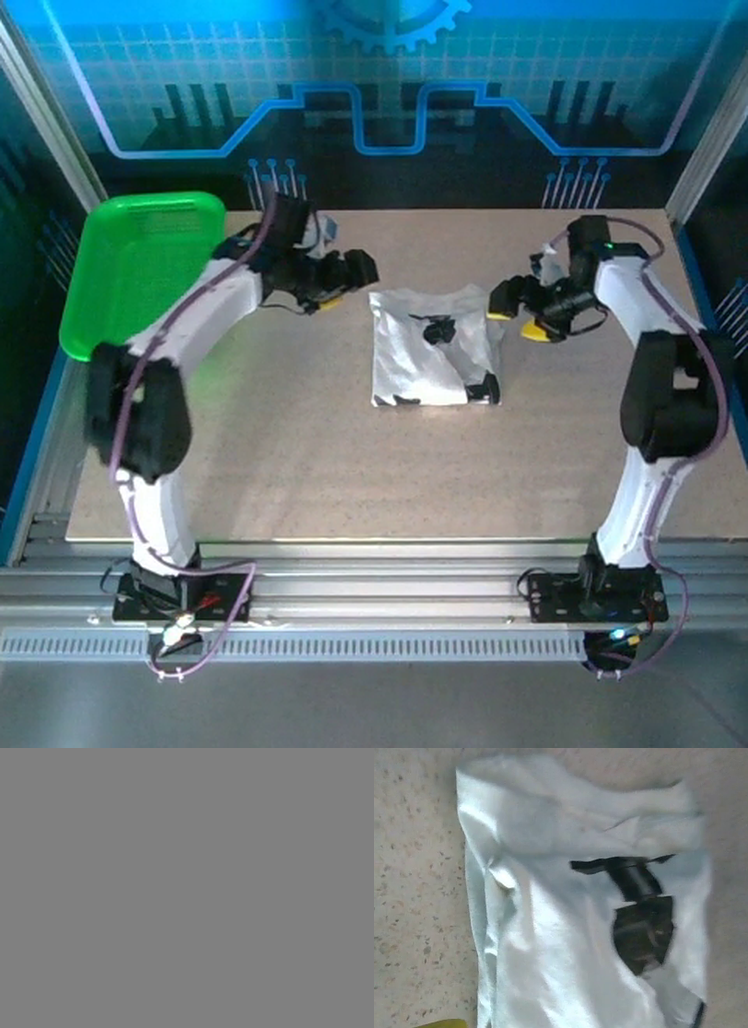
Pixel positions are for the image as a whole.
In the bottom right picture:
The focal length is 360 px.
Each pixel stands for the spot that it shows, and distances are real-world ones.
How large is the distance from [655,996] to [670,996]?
0.108 feet

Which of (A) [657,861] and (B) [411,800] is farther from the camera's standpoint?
(A) [657,861]

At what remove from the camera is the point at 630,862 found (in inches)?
11.36

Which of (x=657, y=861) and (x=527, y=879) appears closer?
(x=527, y=879)

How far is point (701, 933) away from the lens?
31.0cm

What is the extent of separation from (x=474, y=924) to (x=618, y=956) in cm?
10.1

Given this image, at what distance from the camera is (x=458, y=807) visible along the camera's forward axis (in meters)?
0.223

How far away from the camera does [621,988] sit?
0.248 metres

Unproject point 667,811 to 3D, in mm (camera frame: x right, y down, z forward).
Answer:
(98, -70, 325)

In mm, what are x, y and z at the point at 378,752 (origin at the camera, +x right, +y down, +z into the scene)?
(-101, -75, 217)

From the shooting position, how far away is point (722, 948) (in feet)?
1.316

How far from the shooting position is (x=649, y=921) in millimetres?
263

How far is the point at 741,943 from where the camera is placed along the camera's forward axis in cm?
42.2

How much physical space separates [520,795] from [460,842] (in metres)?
0.051

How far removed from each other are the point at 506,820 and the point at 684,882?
15.0 cm

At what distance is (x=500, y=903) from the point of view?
218 mm

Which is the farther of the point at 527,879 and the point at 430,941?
the point at 430,941
